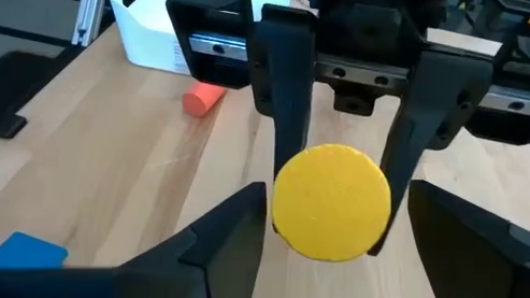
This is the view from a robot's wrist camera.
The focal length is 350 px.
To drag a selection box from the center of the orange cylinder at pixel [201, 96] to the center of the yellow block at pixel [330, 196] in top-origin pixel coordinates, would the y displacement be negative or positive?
Positive

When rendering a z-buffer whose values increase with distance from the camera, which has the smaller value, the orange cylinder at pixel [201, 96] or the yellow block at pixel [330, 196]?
The yellow block

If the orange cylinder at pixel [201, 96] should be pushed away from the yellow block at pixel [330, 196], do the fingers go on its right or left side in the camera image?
Right

